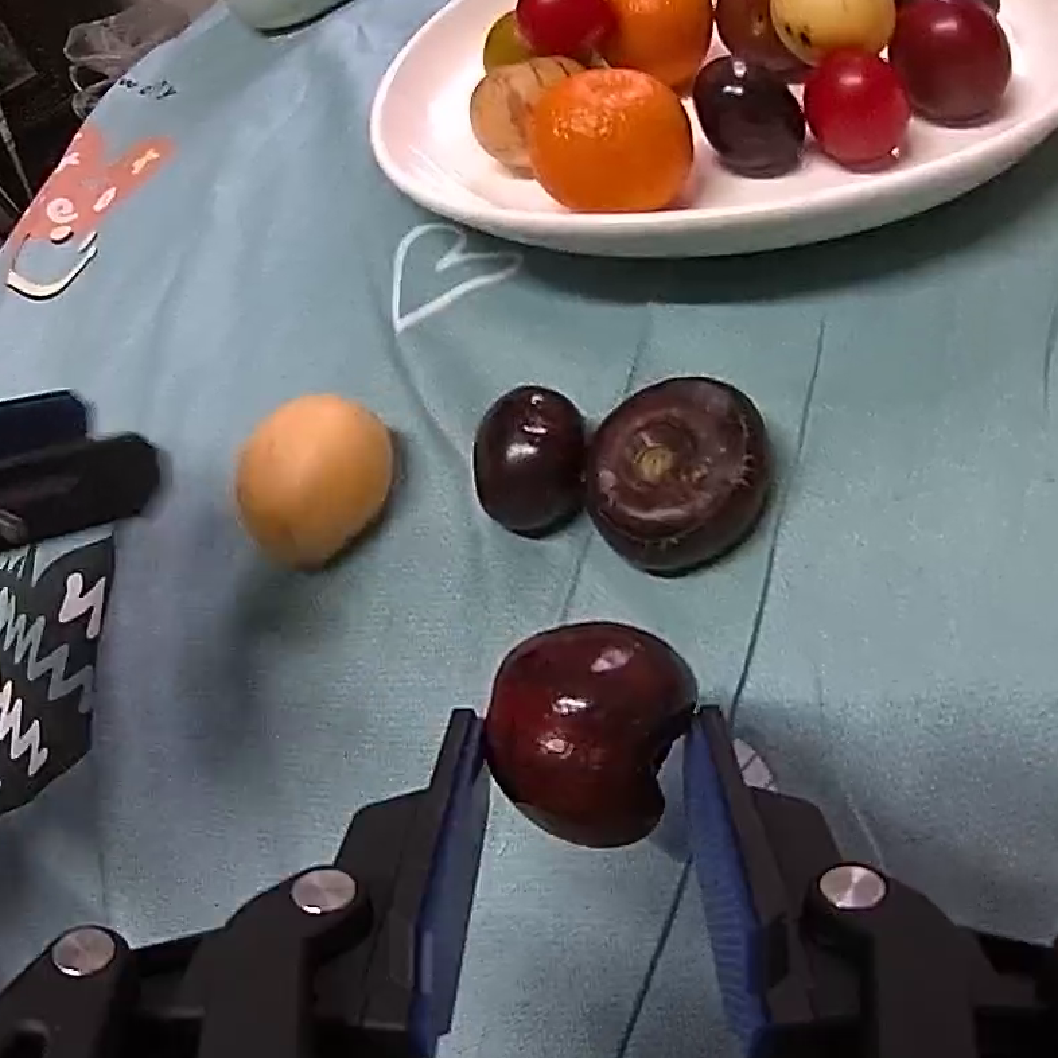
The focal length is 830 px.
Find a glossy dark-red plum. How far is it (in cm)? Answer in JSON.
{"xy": [590, 732], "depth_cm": 10.8}
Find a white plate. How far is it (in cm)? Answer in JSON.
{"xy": [995, 143], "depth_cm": 16.3}
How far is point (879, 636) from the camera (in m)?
0.161
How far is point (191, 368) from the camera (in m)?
0.277
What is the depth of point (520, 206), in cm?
24.1
